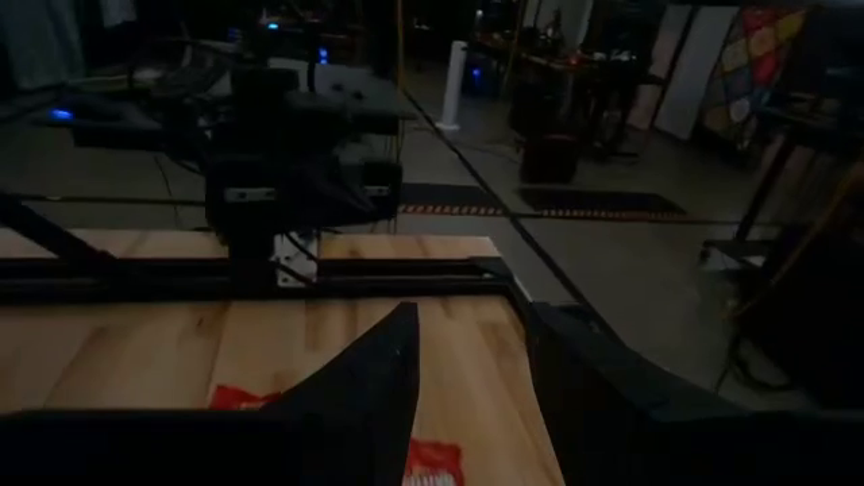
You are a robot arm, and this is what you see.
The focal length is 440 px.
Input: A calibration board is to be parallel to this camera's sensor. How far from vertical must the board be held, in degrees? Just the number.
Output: 31
